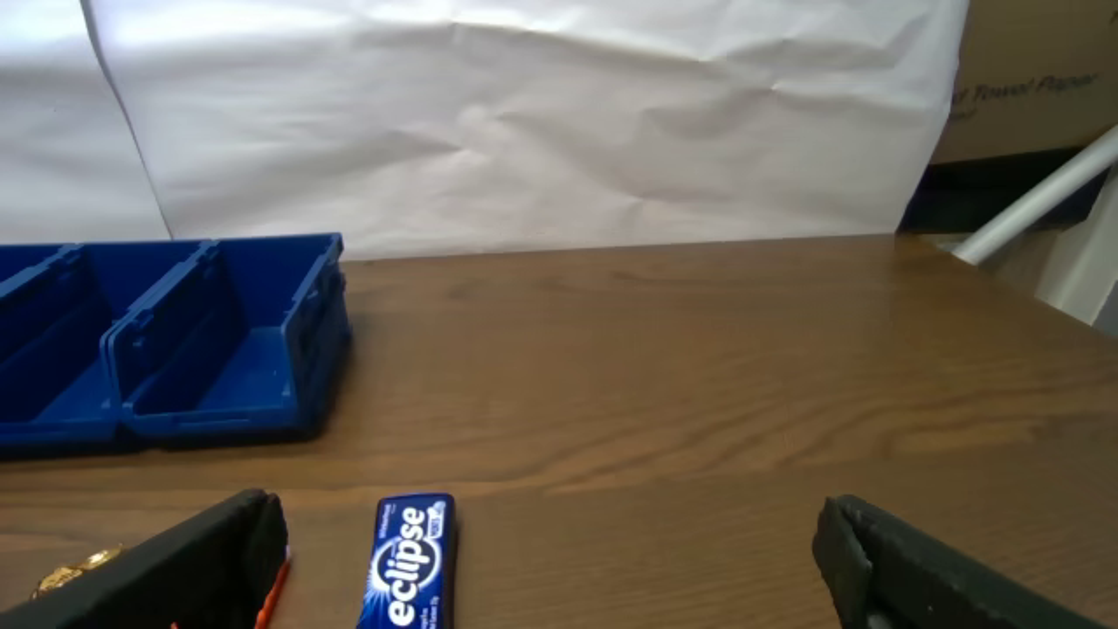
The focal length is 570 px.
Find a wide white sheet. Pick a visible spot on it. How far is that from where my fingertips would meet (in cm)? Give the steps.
Where the fingertips would meet: pixel (557, 496), depth ≈ 9.9 cm
Wide white sheet: pixel (523, 121), depth ≈ 55.6 cm
Forward = object depth − fingertip depth = 55.6 − 9.9 = 45.7 cm
Right of the fingertips ≈ -3.2 cm
Down from the fingertips ≈ -22.4 cm
Total distance = √(forward² + right² + down²) = √(45.7² + (-3.2)² + (-22.4)²) = 51.0 cm
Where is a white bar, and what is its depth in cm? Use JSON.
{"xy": [1045, 200], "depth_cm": 76.6}
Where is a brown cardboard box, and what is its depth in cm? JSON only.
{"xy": [1035, 79], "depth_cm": 67.1}
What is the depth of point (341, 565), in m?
0.285
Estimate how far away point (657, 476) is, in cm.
33.9
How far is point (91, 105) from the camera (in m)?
0.494
